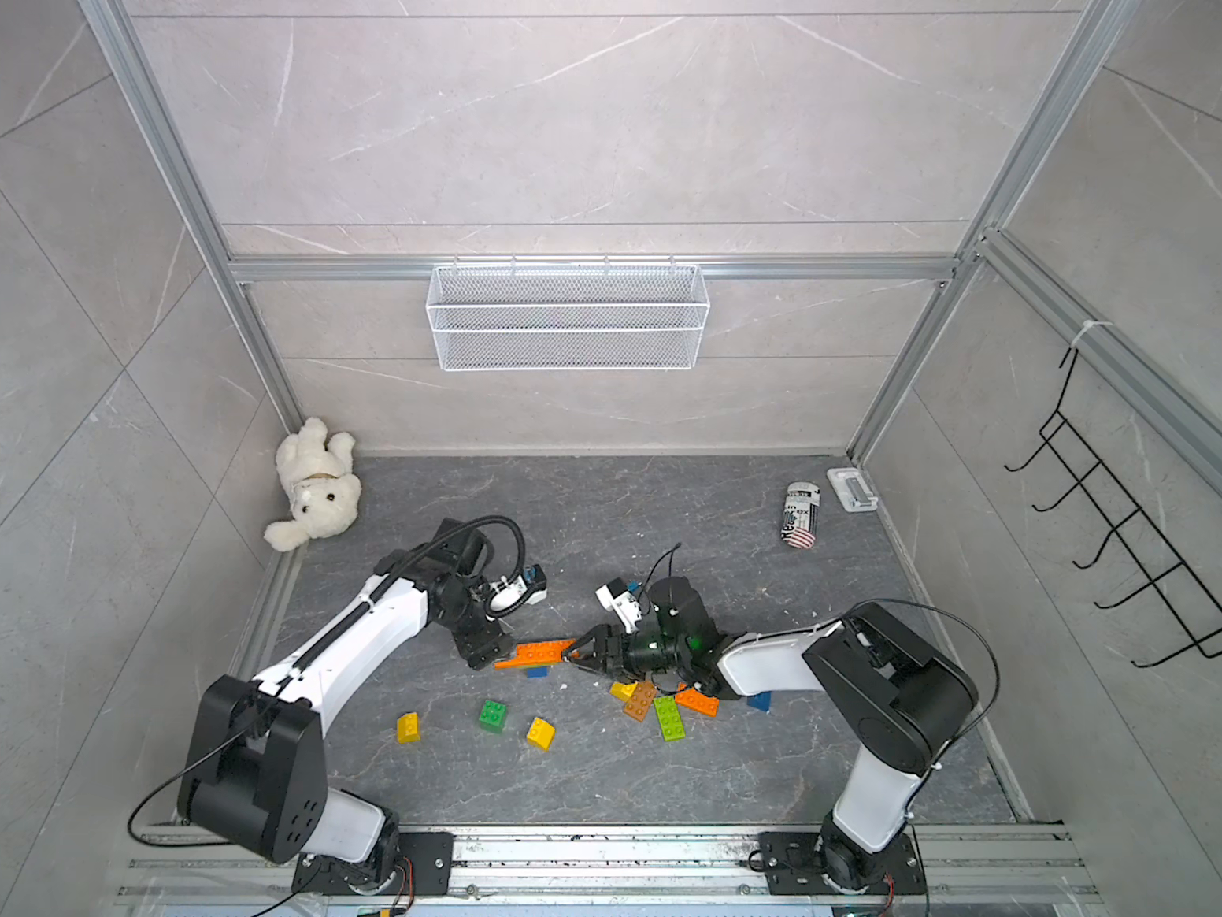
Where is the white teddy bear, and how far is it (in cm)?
(322, 487), 105.3 cm
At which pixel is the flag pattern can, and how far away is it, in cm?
(801, 496), 111.1 cm
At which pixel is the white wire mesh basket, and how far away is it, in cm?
(653, 324), 95.5 cm
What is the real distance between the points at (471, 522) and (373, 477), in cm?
61.7
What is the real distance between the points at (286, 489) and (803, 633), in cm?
96.9
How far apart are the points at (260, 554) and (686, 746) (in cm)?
82.0
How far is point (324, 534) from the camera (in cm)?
106.7
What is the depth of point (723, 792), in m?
0.812
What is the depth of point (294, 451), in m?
1.124
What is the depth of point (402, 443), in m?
1.255
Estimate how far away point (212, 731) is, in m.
0.438
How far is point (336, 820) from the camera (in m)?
0.562
